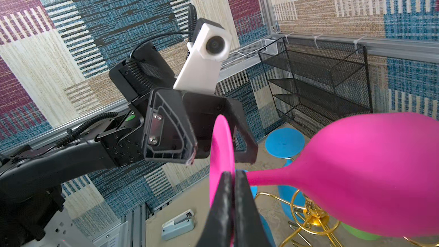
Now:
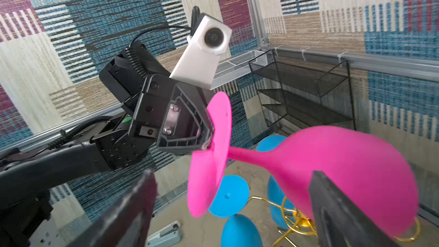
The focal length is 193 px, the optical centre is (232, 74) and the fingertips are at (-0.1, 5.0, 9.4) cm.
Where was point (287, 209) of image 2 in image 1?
[297, 206]
